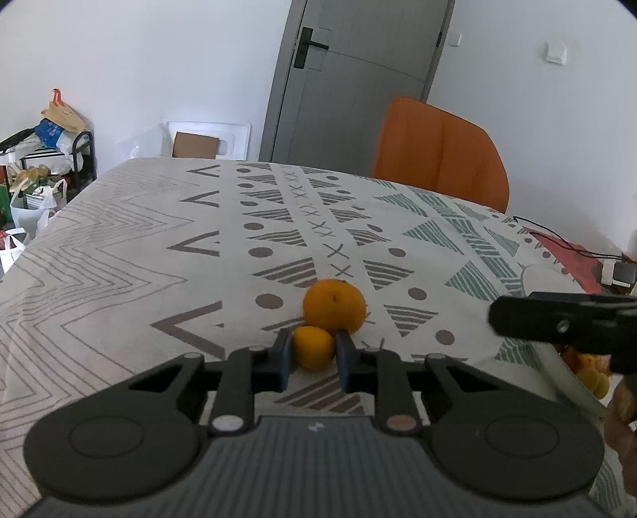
[INFO] lens-to-small orange at pixel (313, 352) distance: 14 cm
[INFO] spatial distance the small orange at pixel (313, 352) to the patterned tablecloth at pixel (120, 255): 17 cm
[INFO] point (530, 326) depth from viewpoint: 11 cm
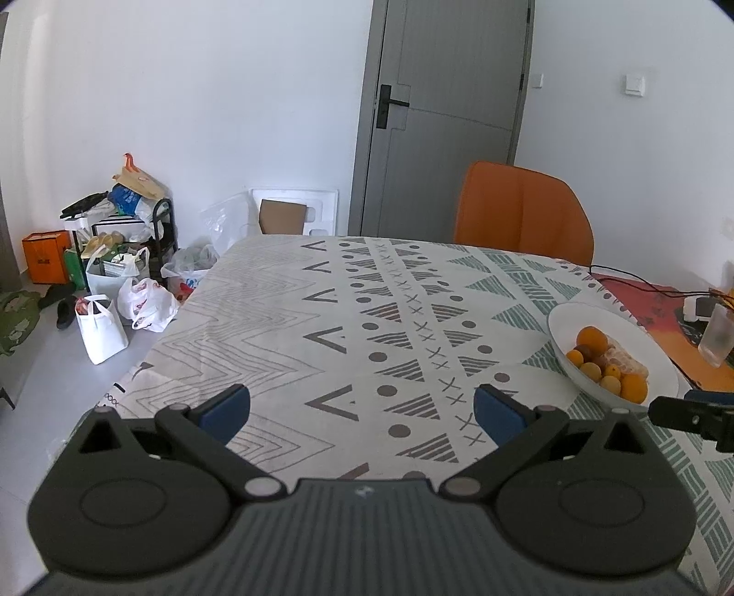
[INFO] lens-to-rack at pixel (157, 248) distance: 154 cm
[INFO] spatial distance point (461, 122) to the rack at pixel (157, 248): 175 cm
[INFO] the plate at pixel (583, 317) depth from viewpoint: 41 cm
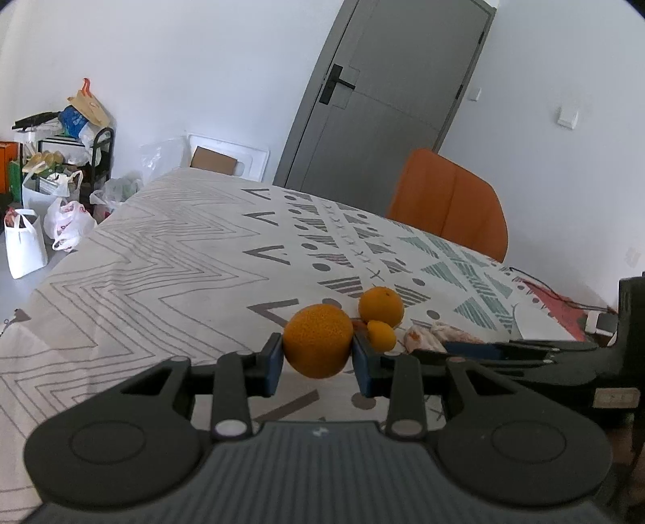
[INFO] lens-to-firm orange at pixel (318, 341) distance: 14 cm
[INFO] spatial distance the firm orange at pixel (318, 341) to the counter at pixel (161, 258): 16 cm
[INFO] the counter at pixel (161, 258) depth from viewpoint: 22 cm
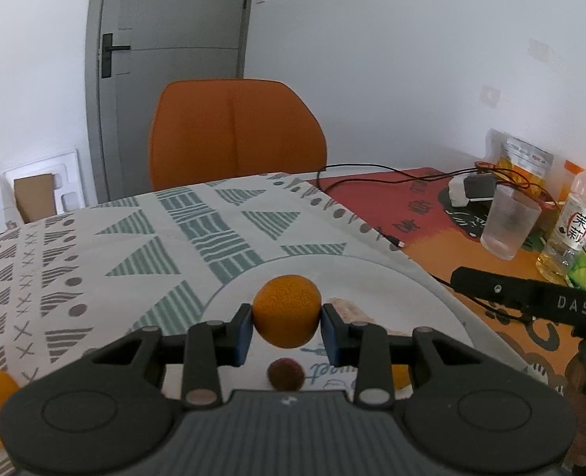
[INFO] lens-to-cloth at pixel (93, 253) distance: 28 cm
[INFO] spatial distance the cloth at pixel (93, 253) to the red fruit at pixel (286, 373): 25 cm
[INFO] point (201, 89) depth from viewpoint: 64 cm
